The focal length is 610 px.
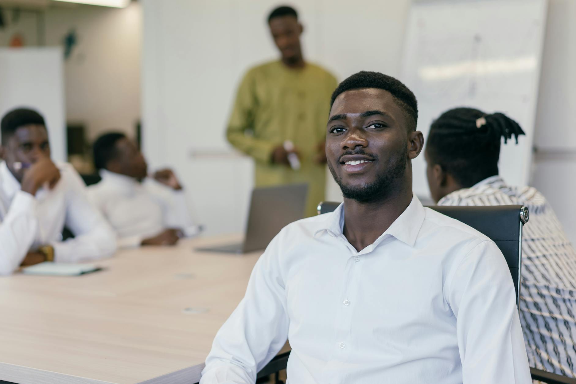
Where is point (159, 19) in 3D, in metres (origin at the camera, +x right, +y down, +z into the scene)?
(-1.17, -1.57, 5.52)

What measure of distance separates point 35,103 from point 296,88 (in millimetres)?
3870

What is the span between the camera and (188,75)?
5.45 metres

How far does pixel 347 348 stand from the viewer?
3.92ft

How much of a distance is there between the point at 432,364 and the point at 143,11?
5072mm

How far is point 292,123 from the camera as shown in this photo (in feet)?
12.3

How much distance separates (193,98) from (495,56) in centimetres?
273

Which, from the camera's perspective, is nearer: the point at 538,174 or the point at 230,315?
the point at 230,315

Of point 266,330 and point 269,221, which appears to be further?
point 269,221

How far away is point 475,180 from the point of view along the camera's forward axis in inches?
69.1

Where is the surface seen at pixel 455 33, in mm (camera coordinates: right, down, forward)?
(1071, -1012, 3873)

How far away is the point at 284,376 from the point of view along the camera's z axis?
5.14 ft

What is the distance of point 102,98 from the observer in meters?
8.26

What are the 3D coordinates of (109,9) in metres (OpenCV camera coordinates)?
(-2.38, -2.44, 8.10)

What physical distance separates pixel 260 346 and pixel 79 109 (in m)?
7.67

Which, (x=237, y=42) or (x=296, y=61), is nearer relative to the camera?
(x=296, y=61)

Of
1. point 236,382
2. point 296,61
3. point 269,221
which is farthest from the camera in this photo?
point 296,61

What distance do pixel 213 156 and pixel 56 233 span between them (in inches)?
111

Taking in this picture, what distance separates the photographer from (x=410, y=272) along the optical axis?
1174 millimetres

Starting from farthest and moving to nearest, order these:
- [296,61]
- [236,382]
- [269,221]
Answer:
[296,61], [269,221], [236,382]

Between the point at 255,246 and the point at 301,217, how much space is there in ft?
1.00

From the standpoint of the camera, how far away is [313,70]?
376 cm

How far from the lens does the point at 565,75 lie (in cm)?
369
